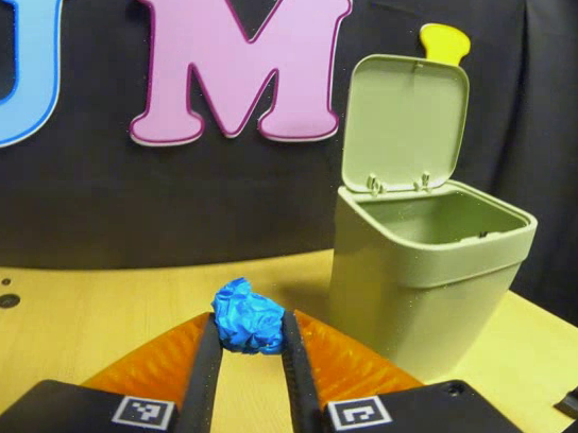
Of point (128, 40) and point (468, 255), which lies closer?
point (468, 255)

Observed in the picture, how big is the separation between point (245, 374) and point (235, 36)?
0.549m

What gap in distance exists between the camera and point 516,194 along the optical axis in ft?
2.717

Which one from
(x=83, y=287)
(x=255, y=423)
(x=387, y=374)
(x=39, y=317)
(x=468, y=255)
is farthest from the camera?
(x=83, y=287)

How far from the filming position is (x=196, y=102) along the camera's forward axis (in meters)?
0.458

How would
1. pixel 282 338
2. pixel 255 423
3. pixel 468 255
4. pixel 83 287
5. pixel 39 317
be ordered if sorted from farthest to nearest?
pixel 83 287
pixel 39 317
pixel 255 423
pixel 468 255
pixel 282 338

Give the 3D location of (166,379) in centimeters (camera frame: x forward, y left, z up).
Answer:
(8.5, 3.3, -5.6)

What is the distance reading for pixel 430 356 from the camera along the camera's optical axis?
35.8cm

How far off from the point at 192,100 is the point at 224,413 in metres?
0.496

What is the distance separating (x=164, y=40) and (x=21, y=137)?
0.887ft

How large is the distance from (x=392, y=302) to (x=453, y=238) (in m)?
0.209

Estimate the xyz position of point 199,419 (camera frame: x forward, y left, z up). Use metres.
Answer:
(0.068, 0.019, -0.059)

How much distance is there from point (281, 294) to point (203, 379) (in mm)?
542

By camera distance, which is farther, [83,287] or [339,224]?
[83,287]

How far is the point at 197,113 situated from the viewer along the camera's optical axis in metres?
0.468

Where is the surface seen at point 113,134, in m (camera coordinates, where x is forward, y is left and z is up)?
(0.437, 0.257, 0.132)

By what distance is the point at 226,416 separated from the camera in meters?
0.358

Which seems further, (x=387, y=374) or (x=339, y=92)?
(x=339, y=92)

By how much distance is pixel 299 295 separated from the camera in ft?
2.040

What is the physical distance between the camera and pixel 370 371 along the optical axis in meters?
0.094

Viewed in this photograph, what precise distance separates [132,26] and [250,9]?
17.4 centimetres

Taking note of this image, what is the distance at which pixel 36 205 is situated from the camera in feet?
1.509

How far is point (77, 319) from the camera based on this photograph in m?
0.484
